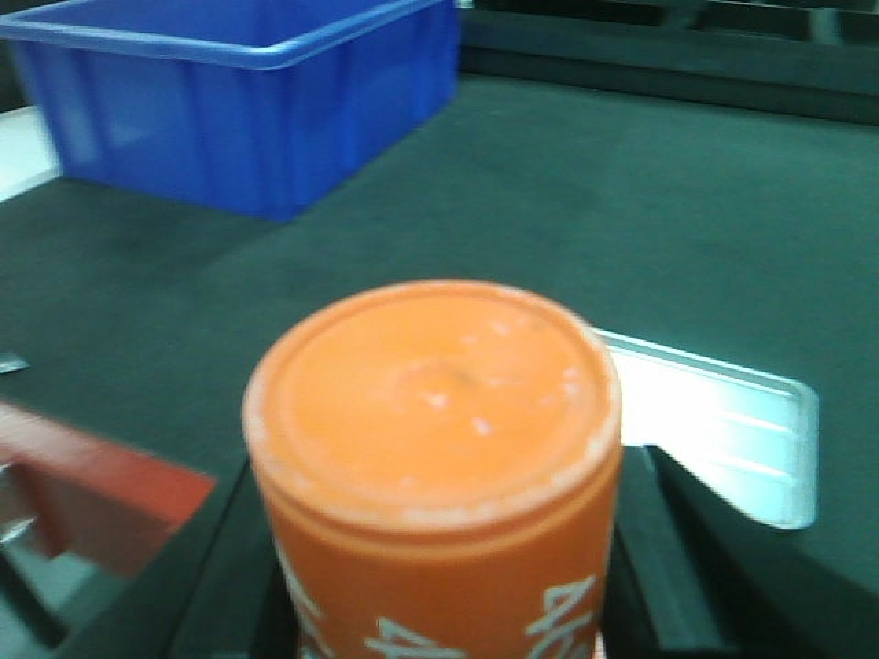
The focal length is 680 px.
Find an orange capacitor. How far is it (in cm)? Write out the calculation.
Pixel: (434, 453)
Edges: (253, 469), (620, 469)
Apparent span = 620 - 253 = 367 px
True span: about 4.0 cm
Distance = focal length * true span / apparent span = 680 * 4.0 / 367 = 7.4 cm
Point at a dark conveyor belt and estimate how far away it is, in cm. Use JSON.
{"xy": [577, 218], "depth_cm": 70.4}
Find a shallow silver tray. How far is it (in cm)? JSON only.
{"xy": [713, 426], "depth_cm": 45.1}
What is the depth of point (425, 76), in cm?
89.2
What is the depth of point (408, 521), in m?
0.07
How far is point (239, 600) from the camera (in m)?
0.07
